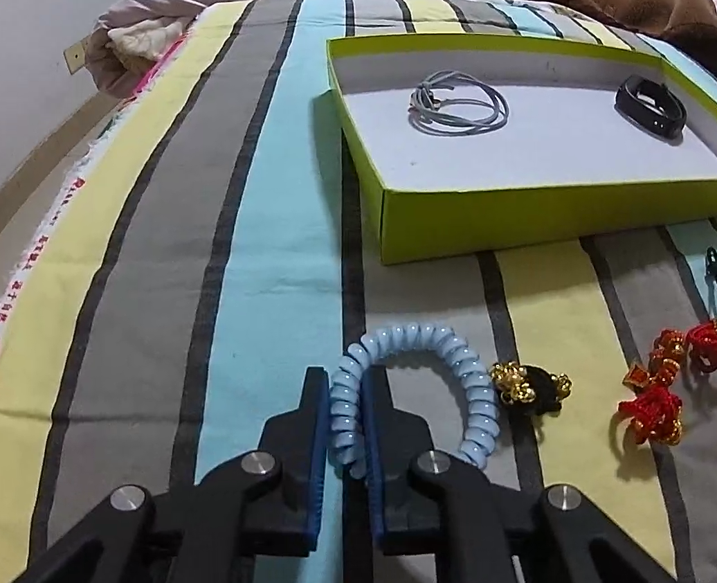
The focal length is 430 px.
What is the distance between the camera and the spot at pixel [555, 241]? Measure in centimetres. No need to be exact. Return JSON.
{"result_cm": 16}
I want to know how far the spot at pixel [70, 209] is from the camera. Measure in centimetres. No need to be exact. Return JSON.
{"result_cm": 18}
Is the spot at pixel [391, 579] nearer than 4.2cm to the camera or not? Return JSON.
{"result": false}
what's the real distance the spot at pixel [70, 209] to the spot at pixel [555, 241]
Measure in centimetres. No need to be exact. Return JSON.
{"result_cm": 23}
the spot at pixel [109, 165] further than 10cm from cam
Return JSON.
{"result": true}
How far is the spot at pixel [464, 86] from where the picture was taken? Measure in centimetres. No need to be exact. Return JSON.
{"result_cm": 24}
